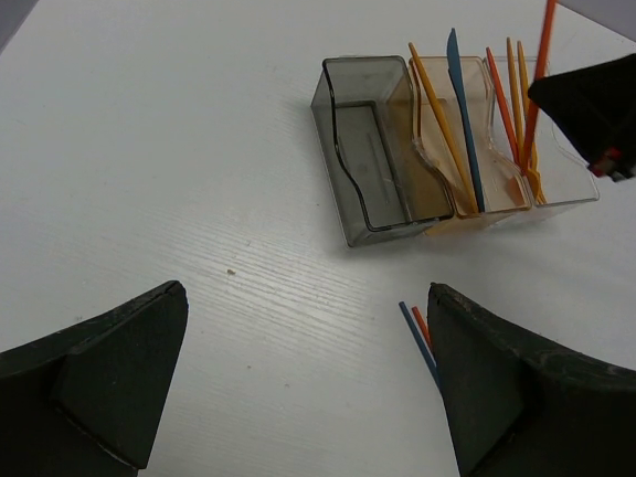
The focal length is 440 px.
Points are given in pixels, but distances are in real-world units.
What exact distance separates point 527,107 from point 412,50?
0.452 ft

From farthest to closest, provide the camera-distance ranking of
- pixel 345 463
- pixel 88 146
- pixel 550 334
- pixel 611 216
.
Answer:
pixel 611 216 → pixel 550 334 → pixel 88 146 → pixel 345 463

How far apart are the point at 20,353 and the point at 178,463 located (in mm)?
276

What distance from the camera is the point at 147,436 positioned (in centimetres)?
11.8

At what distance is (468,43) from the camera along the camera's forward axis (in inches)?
20.22

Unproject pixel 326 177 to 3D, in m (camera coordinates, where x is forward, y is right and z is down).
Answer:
(0.415, 0.008, -0.058)

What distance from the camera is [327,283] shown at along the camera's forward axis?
385 millimetres

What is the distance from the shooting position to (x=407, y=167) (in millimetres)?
418

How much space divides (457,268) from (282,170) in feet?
0.635

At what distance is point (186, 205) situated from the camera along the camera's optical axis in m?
0.375

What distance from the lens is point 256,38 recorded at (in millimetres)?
442

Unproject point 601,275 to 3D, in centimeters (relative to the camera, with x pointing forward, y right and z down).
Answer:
(46.0, 30.5, 4.0)

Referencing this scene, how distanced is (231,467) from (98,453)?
0.869 feet

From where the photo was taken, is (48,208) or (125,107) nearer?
(48,208)

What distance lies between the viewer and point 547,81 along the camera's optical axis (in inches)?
11.82

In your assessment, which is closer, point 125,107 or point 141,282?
point 141,282

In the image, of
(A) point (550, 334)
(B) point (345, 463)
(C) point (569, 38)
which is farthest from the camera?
(C) point (569, 38)

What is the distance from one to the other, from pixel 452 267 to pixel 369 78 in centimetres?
19.7

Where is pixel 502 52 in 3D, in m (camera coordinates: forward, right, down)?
(0.523, 0.225, -0.226)

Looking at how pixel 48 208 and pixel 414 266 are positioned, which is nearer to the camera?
pixel 48 208

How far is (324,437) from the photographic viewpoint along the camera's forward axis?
1.135ft

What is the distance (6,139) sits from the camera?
35.5 cm

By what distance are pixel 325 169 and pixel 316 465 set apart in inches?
10.15
